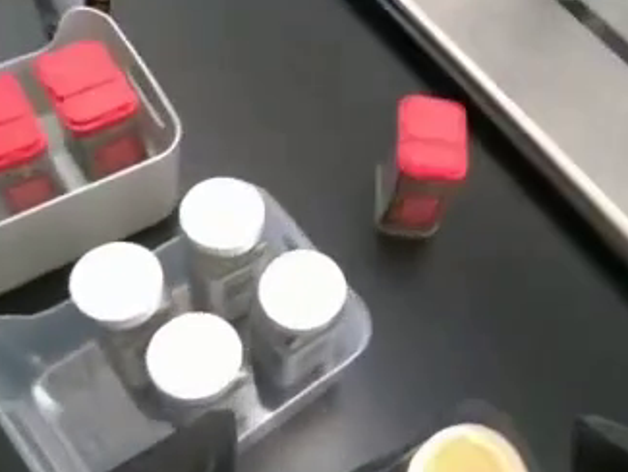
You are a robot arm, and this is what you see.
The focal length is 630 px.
Operator: If the goal is to get the red box at column 95, row 101 nearer the photo's vertical midline, should I tap its right or left side?
Robot: left
Operator: A graduated filter darkens the photo progressively toward its bottom edge. Which of the lid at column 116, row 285 or the white-lidded round spice jar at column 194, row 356 gets darkened more?
Robot: the white-lidded round spice jar
Operator: If the goal is to get the lid nearer the photo's vertical midline, should I tap its left or right side?
Robot: left
Operator: Which way should the camera pan to push the lid out of the frame as quickly as possible: right or left?
Robot: right
Operator: If the white-lidded round spice jar were slid straight up to the top edge of the photo, would it still be in the right half?
Robot: no
Operator: For someone standing behind the camera and looking the same way, is the white-lidded round spice jar to their left or right?
Robot: left
